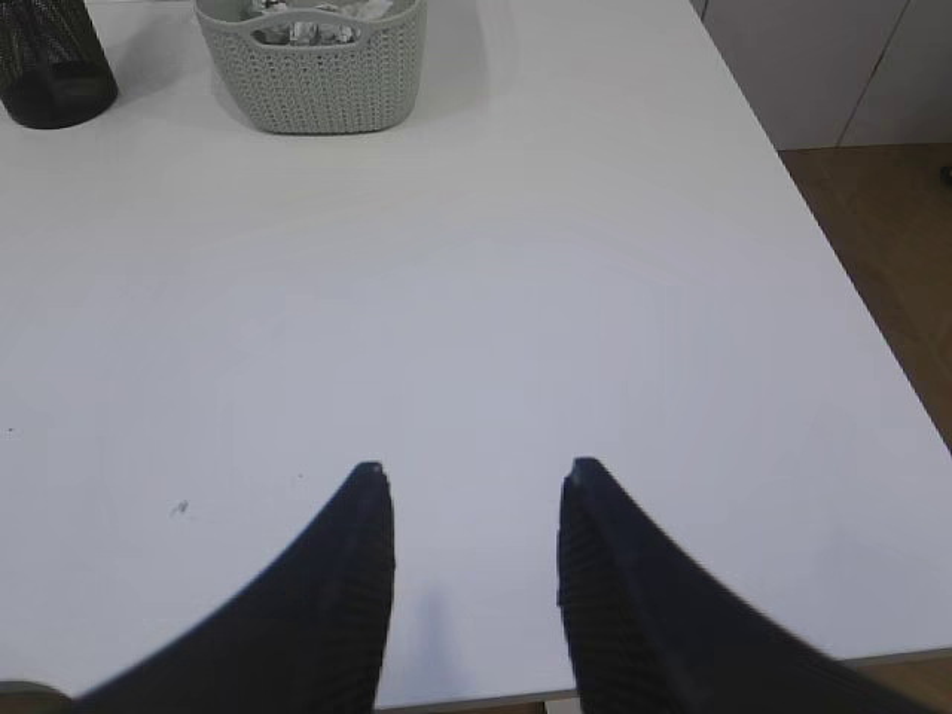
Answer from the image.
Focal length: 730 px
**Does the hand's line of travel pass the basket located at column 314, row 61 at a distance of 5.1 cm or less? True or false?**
false

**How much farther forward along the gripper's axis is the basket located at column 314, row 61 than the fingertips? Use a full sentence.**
Along the tool axis, the basket located at column 314, row 61 sits beyond the tool tip by 0.412 m.

